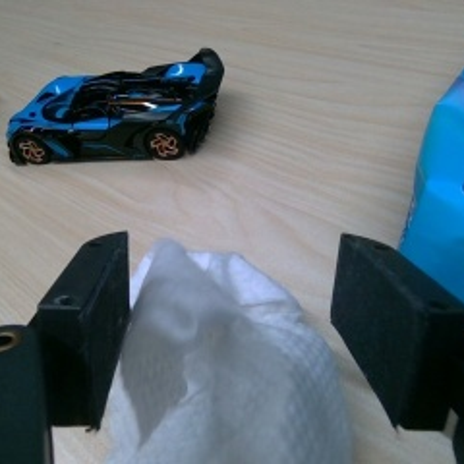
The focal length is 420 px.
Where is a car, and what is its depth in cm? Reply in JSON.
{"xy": [120, 115], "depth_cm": 24.3}
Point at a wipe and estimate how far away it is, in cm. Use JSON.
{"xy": [202, 410], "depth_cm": 9.3}
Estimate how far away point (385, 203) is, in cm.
19.4
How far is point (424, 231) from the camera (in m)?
0.12
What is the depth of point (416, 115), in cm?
23.0
